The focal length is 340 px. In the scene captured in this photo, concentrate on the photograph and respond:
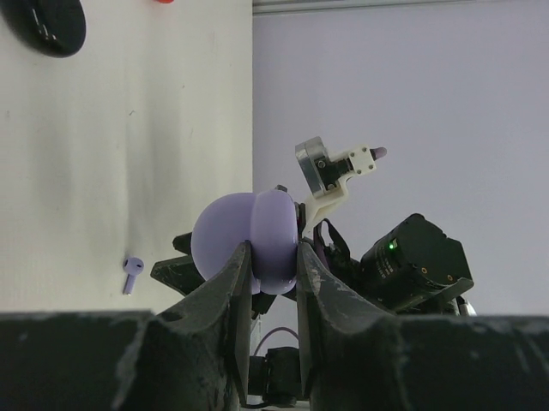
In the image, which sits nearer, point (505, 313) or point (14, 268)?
point (14, 268)

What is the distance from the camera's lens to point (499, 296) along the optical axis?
31.01 inches

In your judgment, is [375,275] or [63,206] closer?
[63,206]

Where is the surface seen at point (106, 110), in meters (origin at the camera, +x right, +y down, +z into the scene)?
(-0.137, -0.074, 0.263)

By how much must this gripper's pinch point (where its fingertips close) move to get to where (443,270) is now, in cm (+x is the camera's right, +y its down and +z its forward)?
(11.7, 2.7, 8.4)

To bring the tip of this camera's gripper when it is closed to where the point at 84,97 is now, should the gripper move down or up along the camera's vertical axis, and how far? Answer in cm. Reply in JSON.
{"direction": "up", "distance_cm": 9.6}

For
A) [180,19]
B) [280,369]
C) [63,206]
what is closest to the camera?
[63,206]

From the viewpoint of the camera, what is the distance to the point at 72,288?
0.229m

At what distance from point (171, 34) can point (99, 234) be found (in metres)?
0.242

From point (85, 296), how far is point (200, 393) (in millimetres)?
227

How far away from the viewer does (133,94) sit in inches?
11.74

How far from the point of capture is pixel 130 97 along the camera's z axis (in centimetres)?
29.5

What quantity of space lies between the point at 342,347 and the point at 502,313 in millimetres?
928

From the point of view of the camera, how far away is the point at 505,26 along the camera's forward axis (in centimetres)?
74.9

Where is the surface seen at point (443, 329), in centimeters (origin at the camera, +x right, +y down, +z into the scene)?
(1.6, 1.3, 3.3)

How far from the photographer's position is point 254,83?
2.810 feet

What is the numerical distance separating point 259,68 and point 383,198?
1.478 feet

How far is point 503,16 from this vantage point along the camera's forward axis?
748 mm

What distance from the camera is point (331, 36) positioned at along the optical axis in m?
0.815

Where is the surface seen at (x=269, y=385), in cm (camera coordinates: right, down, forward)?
(-1.6, 29.2, 53.6)

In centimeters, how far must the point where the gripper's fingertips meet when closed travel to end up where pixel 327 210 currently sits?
12.3

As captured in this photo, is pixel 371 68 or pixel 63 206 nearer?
pixel 63 206

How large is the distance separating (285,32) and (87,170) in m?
0.735

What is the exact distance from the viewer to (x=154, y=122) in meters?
0.337

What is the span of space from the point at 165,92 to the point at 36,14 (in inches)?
7.19

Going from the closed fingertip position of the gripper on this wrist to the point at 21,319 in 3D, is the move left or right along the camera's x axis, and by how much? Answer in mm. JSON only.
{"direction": "left", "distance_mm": 24}

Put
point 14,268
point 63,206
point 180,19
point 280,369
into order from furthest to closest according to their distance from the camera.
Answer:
point 280,369, point 180,19, point 63,206, point 14,268
